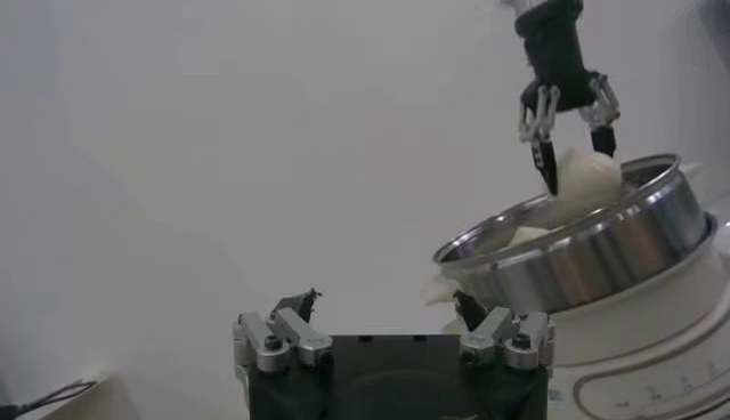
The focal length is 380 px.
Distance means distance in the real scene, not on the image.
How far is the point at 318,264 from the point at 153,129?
1.359 feet

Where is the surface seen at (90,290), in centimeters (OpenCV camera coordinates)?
(-52.5, 15.0, 70.6)

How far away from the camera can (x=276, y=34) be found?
0.755 metres

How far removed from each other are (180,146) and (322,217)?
0.307m

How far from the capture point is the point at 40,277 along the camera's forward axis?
698mm

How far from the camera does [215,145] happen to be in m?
0.736

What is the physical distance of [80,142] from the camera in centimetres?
70.7

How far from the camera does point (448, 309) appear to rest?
78.2cm

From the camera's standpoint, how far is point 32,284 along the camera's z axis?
2.285 ft

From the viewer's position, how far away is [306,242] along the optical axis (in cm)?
75.1

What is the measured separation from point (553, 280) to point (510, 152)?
528 millimetres

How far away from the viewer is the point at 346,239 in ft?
2.495

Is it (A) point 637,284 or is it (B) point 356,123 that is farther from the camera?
(B) point 356,123

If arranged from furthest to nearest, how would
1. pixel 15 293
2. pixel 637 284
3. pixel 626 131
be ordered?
1. pixel 626 131
2. pixel 15 293
3. pixel 637 284

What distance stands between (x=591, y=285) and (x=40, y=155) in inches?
35.80

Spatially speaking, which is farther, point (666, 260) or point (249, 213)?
point (249, 213)

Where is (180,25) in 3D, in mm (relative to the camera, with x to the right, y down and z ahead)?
(-365, -364, 729)

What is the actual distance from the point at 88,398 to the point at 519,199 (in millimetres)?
940

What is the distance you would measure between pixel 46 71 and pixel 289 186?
49.9cm

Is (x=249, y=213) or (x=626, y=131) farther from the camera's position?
(x=626, y=131)

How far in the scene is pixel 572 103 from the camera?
0.377 m

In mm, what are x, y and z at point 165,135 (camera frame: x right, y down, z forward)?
(-391, -148, 725)

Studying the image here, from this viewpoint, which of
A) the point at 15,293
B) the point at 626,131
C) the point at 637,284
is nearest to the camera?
the point at 637,284
